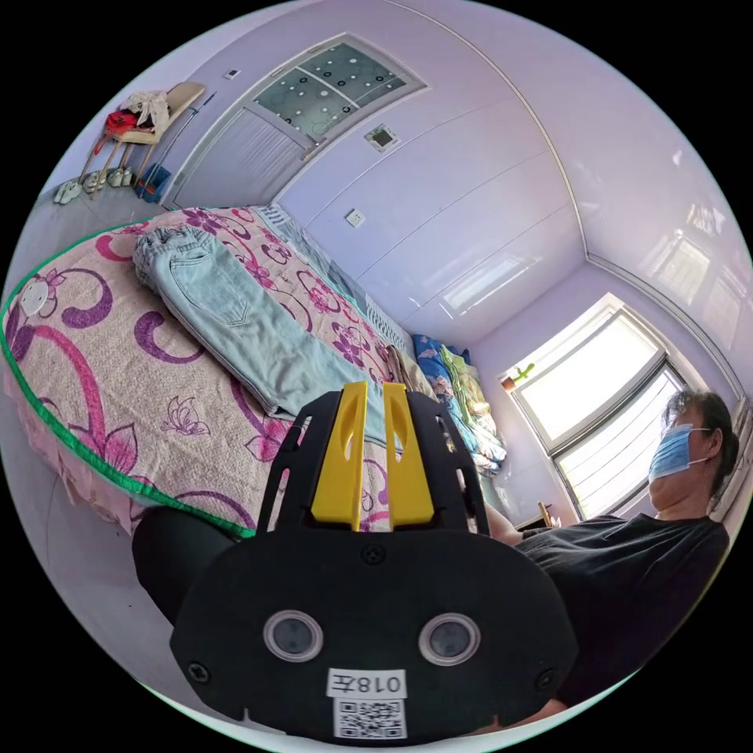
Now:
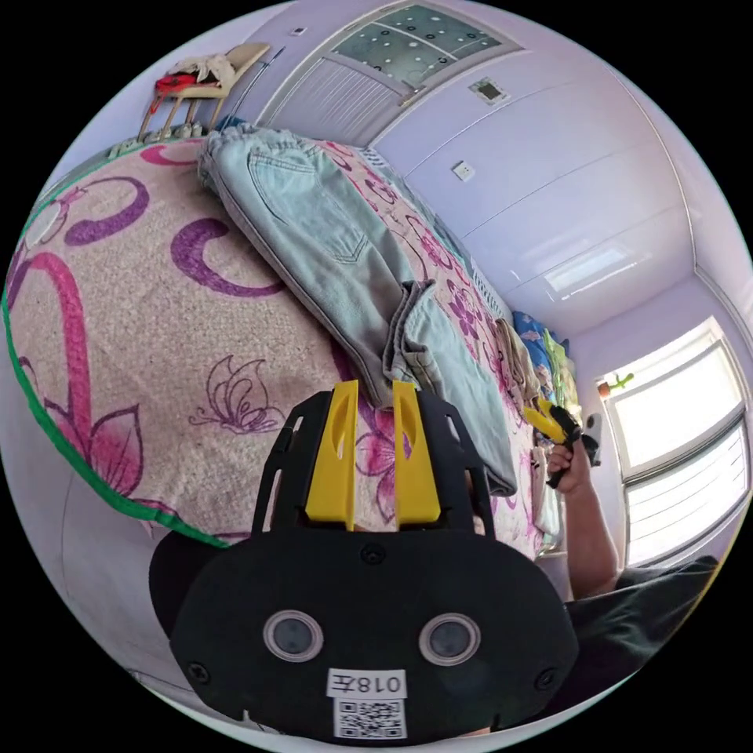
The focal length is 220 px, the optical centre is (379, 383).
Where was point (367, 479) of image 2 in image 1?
[262, 463]
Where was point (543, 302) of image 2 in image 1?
[442, 321]
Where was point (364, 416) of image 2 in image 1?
[256, 425]
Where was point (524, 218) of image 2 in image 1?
[411, 252]
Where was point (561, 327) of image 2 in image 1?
[460, 339]
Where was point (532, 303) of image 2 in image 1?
[431, 324]
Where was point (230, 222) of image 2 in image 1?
[165, 311]
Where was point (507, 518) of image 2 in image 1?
hidden
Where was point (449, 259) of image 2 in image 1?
[338, 303]
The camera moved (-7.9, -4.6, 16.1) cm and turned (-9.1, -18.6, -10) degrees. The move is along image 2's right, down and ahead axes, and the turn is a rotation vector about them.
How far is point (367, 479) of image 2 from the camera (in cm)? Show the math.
Same point in image 1: (262, 463)
Lens distortion: too large to triangulate
Estimated depth ≈ 20.1 cm
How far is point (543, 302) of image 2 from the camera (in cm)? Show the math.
Same point in image 1: (442, 321)
Lens distortion: too large to triangulate
Estimated depth ≈ 145.1 cm
